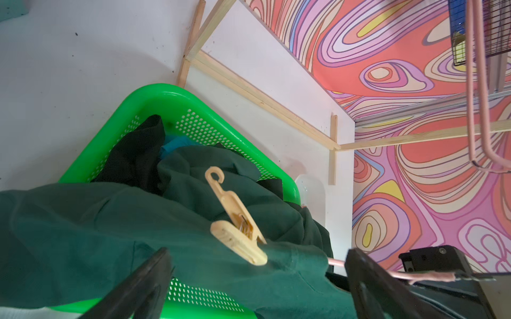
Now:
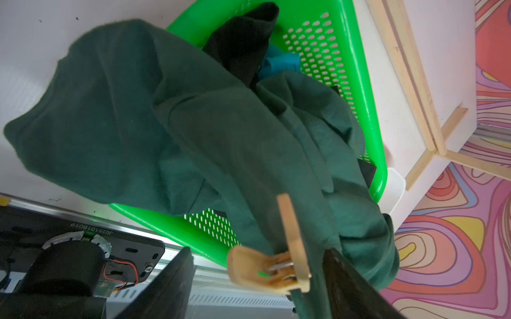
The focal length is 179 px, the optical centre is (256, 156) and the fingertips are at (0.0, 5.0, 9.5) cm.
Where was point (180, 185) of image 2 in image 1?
[116, 264]
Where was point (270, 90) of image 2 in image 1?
[167, 165]
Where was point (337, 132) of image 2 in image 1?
[227, 170]
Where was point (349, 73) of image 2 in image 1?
[223, 133]
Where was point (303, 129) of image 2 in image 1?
[196, 180]
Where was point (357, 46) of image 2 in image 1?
[218, 118]
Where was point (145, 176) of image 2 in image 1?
[69, 273]
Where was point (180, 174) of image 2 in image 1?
[115, 259]
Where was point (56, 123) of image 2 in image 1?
out of view
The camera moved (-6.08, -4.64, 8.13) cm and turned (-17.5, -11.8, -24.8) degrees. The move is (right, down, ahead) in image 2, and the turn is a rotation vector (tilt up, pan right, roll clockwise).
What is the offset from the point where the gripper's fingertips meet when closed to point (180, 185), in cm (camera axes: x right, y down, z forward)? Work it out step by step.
In image 1: (116, 264)
Lens distortion: small, but non-square pixels can throw off triangulation
Depth by eye ~ 14.6 cm
Right of the camera ~ -6.3 cm
Down from the camera ~ 2.2 cm
Offset = (right, down, depth) - fingertips = (-6.3, 2.2, 14.6) - (0.0, 5.0, 9.5) = (-6.3, -2.8, 5.1) cm
If I closed now, would that point be between the fingertips? no
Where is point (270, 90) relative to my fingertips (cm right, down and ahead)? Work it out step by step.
In image 1: (167, 165)
Lens distortion: small
Corrected for the turn = (167, 165) rotated by (17.5, 11.8, 24.8) degrees = (221, 82)
Disparity in x = 221 - 270 = -49 px
Pixels from centre = 221 - 256 = -35 px
Depth = (focal length * move right - pixels from centre * move ahead) / disparity = (179 * (-6.08) - (-35) * 8.13) / (-49) = (-1088.32 - (-284.55)) / (-49) = -803.77 / (-49) = 16.4 cm
Right of the camera ~ 1.3 cm
Down from the camera ~ -5.7 cm
Offset = (right, down, depth) - fingertips = (1.3, -5.7, 16.4) - (0.0, 5.0, 9.5) = (1.3, -10.7, 6.9) cm
If I closed now, would that point be between the fingertips? no
